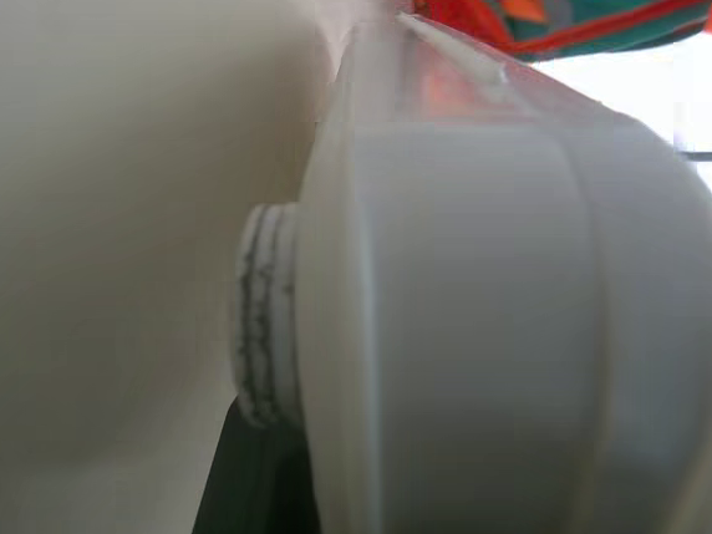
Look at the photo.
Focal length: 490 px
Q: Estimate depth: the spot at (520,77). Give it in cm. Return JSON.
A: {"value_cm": 8.0}
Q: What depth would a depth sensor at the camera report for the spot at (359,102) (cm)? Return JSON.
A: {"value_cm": 6.9}
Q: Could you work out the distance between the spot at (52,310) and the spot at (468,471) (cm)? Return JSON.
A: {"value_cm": 6.4}
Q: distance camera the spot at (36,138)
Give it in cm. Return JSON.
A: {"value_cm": 7.0}
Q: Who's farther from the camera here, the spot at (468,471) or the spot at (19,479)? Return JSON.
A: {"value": "spot at (19,479)"}
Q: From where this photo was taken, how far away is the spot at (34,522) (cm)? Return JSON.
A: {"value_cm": 7.4}
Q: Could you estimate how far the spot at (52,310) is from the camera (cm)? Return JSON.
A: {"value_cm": 7.4}
